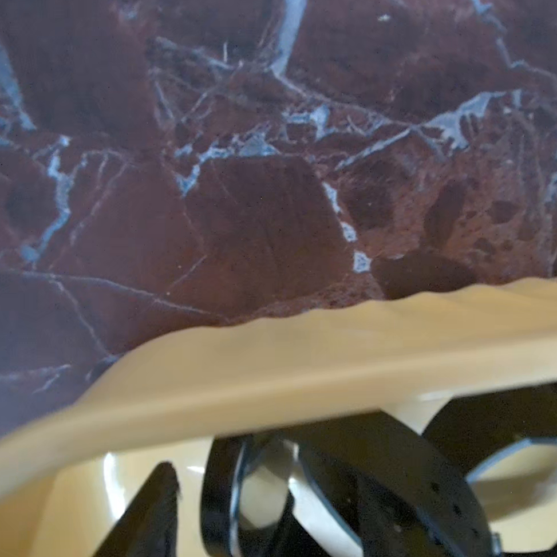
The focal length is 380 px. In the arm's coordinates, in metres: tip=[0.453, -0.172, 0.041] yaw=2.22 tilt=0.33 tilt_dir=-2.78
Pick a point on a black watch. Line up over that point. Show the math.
Black watch: pixel (236, 508)
Going straight down, the gripper lands at: (272, 485)
Offset right in the picture ≈ -0.009 m
Offset up in the picture ≈ 0.003 m
Picture right, in the arm's axes = (cos(yaw), sin(yaw)) = (cos(2.22), sin(2.22)) = (-0.605, 0.797)
Picture up, in the arm's axes = (-sin(yaw), cos(yaw)) = (-0.797, -0.605)
Move = offset right × picture right + offset up × picture up = -0.009 × (-0.605, 0.797) + 0.003 × (-0.797, -0.605) = (0.003, -0.009) m
Goal = tip + move = (0.453, -0.172) + (0.003, -0.009) = (0.456, -0.181) m
Length of the move = √(0.003² + (-0.009)²) = 0.009 m
Already lined up (within 0.02 m)? 0.009 < 0.02, so yes
